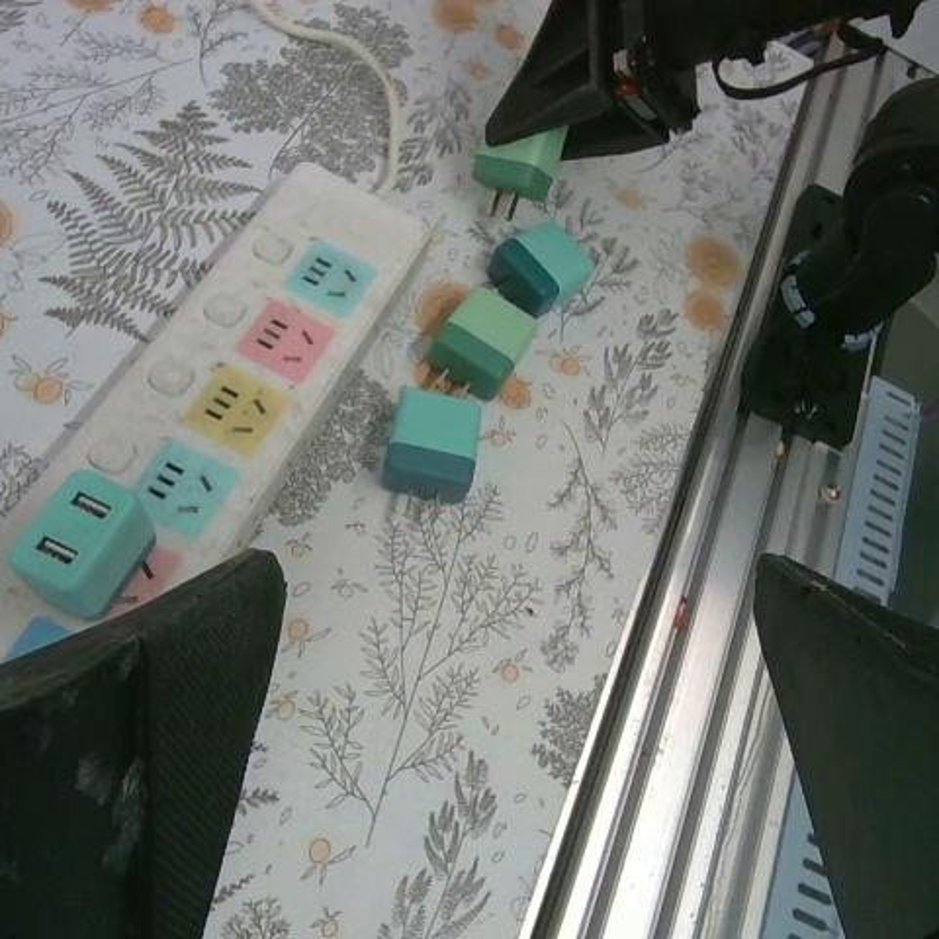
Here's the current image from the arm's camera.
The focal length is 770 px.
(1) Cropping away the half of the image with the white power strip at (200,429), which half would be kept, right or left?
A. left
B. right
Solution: B. right
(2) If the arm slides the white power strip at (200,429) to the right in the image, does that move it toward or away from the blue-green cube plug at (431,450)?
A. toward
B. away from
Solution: A. toward
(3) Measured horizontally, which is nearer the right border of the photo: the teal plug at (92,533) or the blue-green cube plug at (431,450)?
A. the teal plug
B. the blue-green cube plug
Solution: B. the blue-green cube plug
